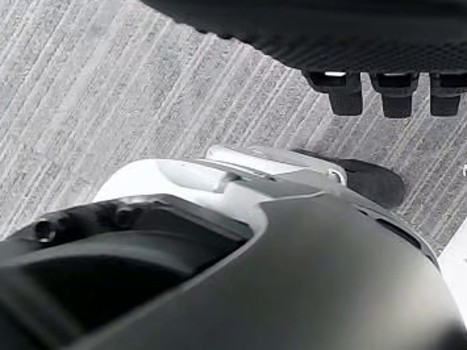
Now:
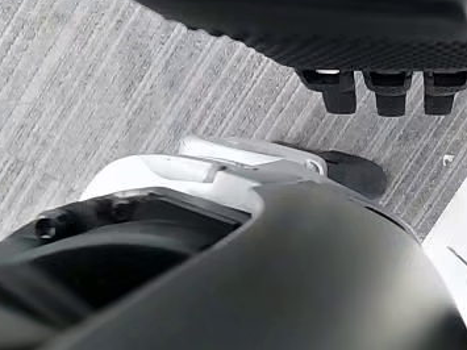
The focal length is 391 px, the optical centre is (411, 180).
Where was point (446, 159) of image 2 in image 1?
[466, 169]
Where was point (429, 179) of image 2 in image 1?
[449, 189]
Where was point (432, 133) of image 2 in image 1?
[452, 142]
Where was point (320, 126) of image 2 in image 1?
[339, 135]
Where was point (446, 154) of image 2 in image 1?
[466, 164]
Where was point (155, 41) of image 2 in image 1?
[184, 52]
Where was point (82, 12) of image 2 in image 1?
[117, 25]
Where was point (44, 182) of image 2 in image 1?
[78, 186]
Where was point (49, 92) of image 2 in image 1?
[85, 101]
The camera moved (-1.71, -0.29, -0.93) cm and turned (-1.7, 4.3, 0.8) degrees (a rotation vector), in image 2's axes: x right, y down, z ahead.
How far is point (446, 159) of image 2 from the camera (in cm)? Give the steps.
In image 1: (466, 169)
Lens distortion: small
Without the rotation = (466, 169) rotated by (1.7, -4.3, -0.8) degrees = (436, 157)
Disparity in x = 436 - 446 = -10 px
Pixels from centre = 436 - 411 = 25 px
Depth = (focal length * move right - pixels from centre * move ahead) / disparity = (391 * (-1.71) - 25 * (-0.93)) / (-10) = (-668.61 - (-23.25)) / (-10) = -645.36 / (-10) = 64.5 cm
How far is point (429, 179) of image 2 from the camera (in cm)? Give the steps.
In image 1: (449, 189)
Lens distortion: small
Without the rotation = (449, 189) rotated by (1.7, -4.3, -0.8) degrees = (420, 177)
Disparity in x = 420 - 429 = -9 px, too small to triangulate
Estimated depth: about 64.5 cm
